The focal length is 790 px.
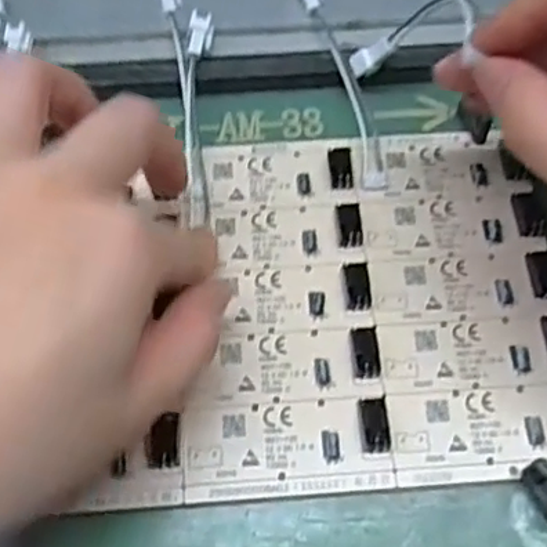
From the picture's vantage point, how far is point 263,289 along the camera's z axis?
272 mm

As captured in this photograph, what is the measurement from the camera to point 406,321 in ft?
0.875

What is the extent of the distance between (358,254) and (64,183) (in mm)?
118

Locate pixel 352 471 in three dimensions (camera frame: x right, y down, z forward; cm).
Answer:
(2.5, 6.1, 24.6)

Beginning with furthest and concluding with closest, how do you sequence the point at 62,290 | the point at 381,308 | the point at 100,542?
the point at 381,308 → the point at 100,542 → the point at 62,290

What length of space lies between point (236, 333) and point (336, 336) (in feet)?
0.109

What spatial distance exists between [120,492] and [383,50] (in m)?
0.179

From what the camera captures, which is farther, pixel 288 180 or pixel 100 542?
pixel 288 180

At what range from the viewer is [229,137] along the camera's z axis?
0.301 metres

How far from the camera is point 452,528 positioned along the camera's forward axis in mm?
239

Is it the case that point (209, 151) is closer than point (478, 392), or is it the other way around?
point (478, 392)

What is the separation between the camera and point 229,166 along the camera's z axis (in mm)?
295

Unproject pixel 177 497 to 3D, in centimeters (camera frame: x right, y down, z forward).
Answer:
(-2.9, 6.9, 24.3)

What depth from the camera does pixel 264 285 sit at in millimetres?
273

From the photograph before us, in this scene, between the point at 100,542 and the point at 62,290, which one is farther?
the point at 100,542

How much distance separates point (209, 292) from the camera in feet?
0.771

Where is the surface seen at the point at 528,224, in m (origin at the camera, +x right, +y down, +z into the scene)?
(0.091, -0.018, 0.282)

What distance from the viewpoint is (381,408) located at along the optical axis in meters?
0.250

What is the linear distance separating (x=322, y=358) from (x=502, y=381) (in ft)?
0.194

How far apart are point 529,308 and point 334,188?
0.263 feet

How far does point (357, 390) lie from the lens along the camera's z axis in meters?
0.255

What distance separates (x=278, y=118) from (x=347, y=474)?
13.8 cm

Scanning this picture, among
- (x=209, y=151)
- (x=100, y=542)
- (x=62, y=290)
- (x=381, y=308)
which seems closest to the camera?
(x=62, y=290)
